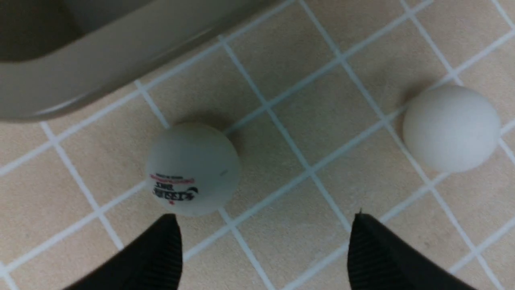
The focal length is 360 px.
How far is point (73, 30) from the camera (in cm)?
17.6
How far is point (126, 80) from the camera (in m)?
0.095
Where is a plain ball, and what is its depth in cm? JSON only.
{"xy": [450, 129], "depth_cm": 16.1}
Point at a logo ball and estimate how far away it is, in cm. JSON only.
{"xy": [193, 169], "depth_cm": 13.9}
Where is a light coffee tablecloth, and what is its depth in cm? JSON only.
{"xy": [322, 121], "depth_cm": 18.9}
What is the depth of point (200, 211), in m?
0.147
